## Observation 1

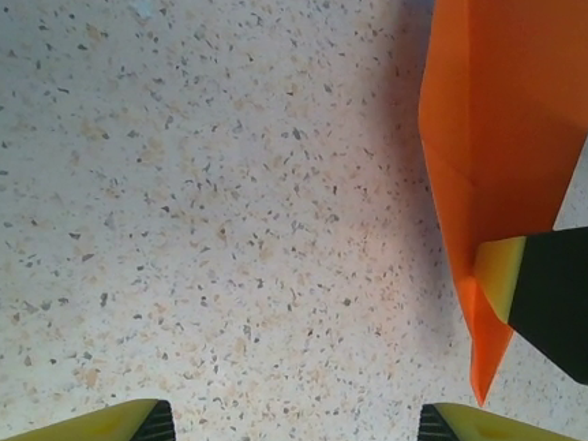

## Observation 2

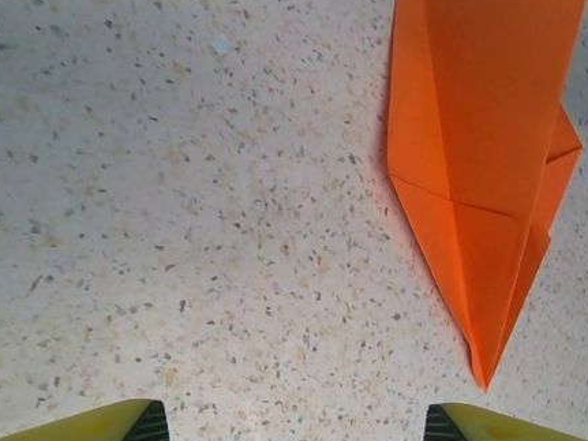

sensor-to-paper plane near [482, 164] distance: 249 millimetres.
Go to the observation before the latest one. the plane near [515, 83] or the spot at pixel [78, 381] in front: The spot at pixel [78, 381].
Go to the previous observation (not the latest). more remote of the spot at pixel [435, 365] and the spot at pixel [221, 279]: The spot at pixel [435, 365].
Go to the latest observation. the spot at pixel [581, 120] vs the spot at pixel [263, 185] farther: The spot at pixel [581, 120].
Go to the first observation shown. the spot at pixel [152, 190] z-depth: 177 millimetres.
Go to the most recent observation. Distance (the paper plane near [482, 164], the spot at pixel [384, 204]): 52 millimetres.
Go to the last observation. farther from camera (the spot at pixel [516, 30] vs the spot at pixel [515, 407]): The spot at pixel [515, 407].
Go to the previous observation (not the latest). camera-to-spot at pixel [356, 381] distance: 232 millimetres.
